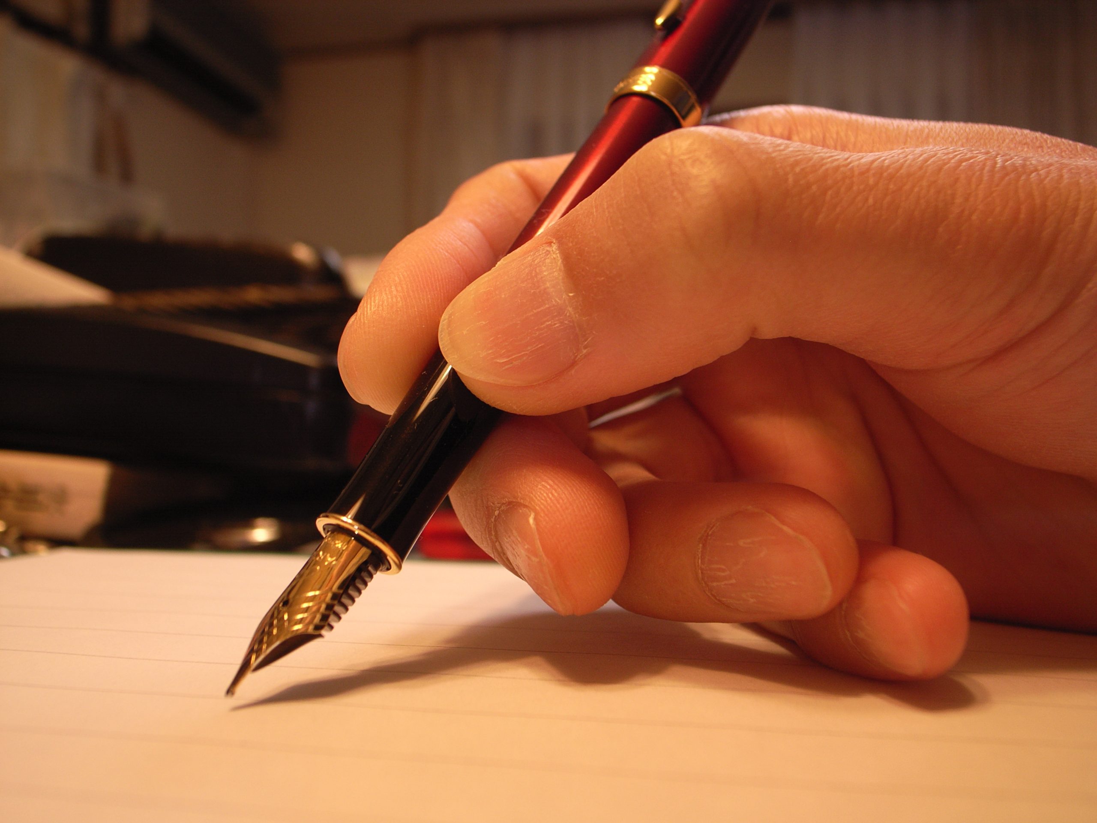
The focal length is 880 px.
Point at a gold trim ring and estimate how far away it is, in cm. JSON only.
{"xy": [661, 91], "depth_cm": 12.4}
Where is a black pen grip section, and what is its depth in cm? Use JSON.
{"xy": [418, 458], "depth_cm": 10.2}
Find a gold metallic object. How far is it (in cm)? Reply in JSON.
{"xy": [313, 599], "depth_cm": 9.2}
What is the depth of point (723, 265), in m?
0.091
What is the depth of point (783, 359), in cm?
13.7
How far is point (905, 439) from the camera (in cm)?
13.1
